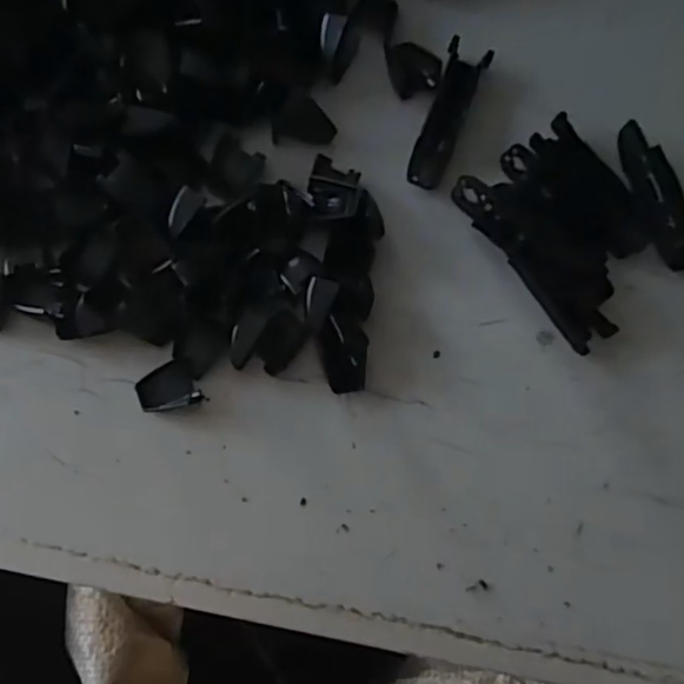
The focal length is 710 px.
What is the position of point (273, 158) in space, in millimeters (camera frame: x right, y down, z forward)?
(-28, -74, 299)

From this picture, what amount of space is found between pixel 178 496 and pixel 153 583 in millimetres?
34

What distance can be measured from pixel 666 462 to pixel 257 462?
0.550ft

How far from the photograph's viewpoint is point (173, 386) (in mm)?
275

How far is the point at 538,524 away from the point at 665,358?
0.089 metres

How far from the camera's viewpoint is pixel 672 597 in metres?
0.281

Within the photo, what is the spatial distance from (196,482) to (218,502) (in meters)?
0.012

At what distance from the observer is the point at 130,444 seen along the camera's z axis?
0.270 m

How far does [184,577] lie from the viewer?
0.857 feet

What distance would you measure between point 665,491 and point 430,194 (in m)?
0.155

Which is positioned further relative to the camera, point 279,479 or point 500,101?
point 500,101

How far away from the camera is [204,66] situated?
0.954 ft

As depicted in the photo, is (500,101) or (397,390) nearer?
(397,390)

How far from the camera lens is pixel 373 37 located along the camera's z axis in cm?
31.9

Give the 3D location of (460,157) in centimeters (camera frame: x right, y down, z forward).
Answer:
(4.9, -7.5, 30.7)

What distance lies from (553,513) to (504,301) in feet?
0.290

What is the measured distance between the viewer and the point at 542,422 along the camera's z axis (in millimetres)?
290

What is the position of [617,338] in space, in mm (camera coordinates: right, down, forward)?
(113, 0, 300)

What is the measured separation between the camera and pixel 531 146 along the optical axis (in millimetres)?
312

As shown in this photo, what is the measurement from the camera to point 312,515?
0.895ft
